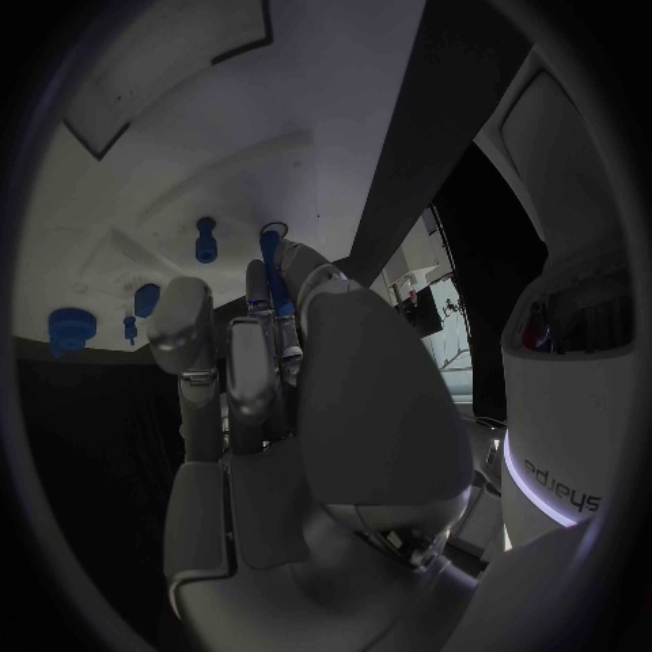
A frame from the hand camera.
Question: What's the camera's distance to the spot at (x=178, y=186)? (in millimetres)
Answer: 65

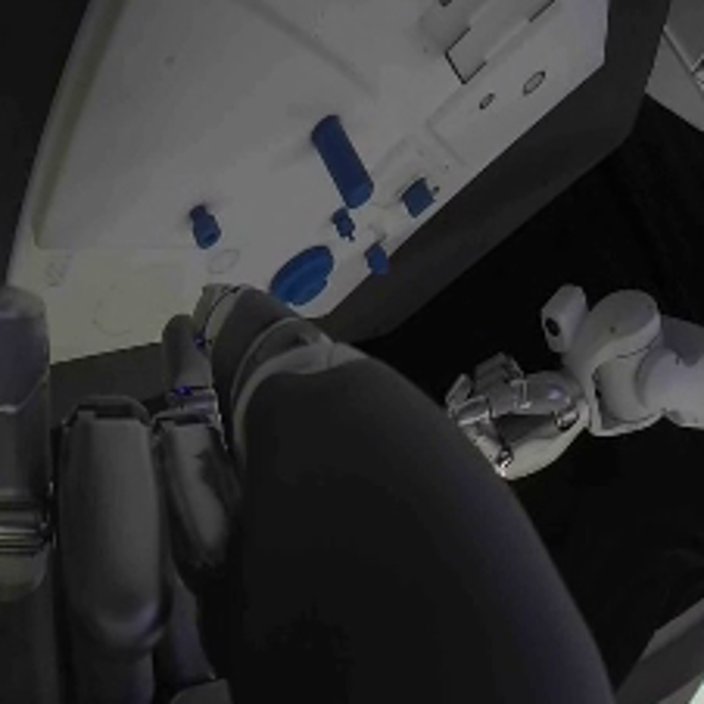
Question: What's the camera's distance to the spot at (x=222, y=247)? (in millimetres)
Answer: 243

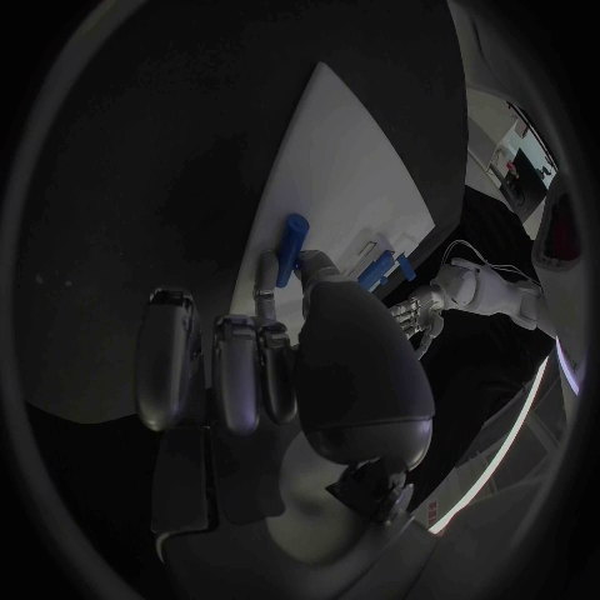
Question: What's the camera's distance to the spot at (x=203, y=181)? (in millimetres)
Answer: 72

